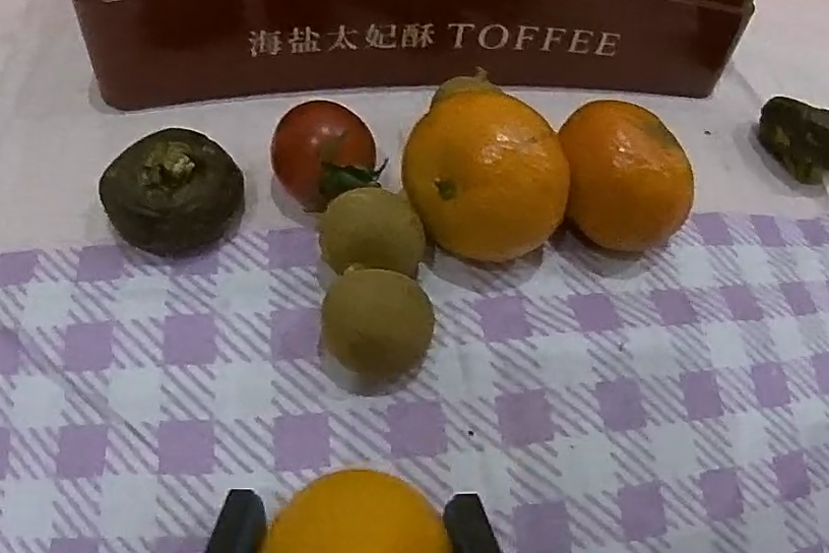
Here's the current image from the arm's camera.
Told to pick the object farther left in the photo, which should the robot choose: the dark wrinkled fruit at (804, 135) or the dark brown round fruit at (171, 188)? the dark brown round fruit
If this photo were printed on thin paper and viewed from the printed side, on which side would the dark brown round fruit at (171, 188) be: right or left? left
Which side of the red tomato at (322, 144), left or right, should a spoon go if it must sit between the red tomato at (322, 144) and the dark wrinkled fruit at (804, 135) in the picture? right
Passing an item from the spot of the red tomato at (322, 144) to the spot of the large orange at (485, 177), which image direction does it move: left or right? right
